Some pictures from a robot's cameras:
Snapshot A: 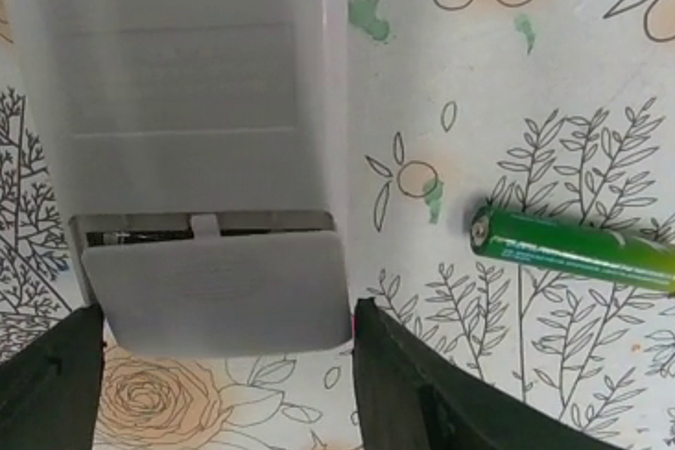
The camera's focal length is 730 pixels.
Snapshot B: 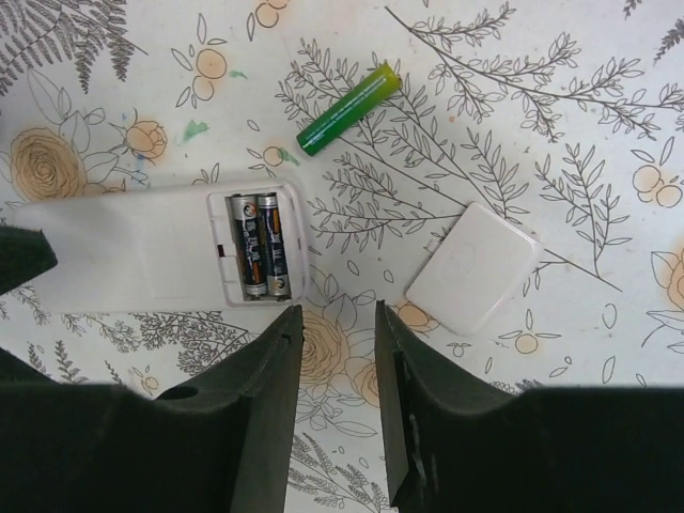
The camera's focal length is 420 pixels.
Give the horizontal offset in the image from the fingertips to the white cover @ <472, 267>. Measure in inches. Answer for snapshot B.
2.1 inches to the right.
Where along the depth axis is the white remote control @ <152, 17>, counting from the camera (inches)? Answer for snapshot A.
Approximately 4.2 inches.
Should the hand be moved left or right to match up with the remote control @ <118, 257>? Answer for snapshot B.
My answer: left.
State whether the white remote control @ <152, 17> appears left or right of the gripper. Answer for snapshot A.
The answer is left.
